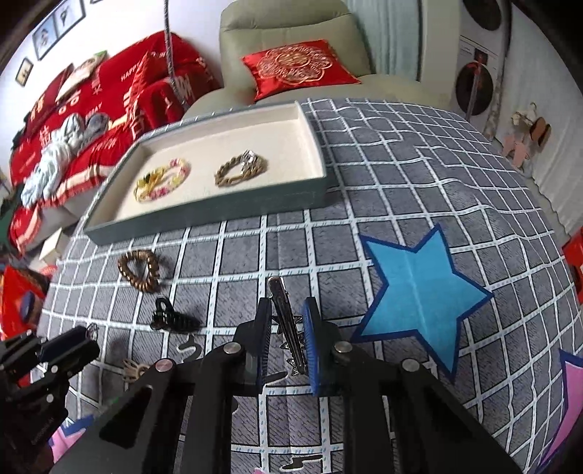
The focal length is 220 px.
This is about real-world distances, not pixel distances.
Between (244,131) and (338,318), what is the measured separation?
298mm

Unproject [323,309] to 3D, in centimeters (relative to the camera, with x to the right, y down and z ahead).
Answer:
(2.6, 4.2, 15.1)

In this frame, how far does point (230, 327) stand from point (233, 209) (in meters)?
0.10

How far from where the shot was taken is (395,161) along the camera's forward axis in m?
0.23

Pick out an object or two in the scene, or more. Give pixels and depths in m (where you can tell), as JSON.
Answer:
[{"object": "blue star", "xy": [419, 292], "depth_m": 0.146}, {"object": "grey-green tray", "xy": [204, 215], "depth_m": 0.198}, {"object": "beige hair clip", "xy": [131, 368], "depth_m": 0.132}, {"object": "gold chain bracelet", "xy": [241, 168]}, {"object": "bronze coil bracelet", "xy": [140, 270]}, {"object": "beaded bracelet", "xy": [164, 179]}]

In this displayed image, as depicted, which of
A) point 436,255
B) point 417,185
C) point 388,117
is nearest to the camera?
point 436,255

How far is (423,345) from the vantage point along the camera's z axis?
124mm

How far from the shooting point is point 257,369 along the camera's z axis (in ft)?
0.23

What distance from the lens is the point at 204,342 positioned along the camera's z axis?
5.74 inches

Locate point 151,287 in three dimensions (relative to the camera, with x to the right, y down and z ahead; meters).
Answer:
(-0.116, 0.034, 0.167)

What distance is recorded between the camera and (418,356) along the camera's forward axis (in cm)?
12.1

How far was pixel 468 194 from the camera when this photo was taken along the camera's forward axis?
18.6 cm

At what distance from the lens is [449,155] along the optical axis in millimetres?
237

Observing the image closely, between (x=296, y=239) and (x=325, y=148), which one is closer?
(x=296, y=239)

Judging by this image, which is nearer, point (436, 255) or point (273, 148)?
point (436, 255)

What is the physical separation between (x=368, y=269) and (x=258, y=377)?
12.3 cm

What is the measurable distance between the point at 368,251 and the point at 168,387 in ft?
0.53

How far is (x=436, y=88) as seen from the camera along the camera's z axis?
76.2cm
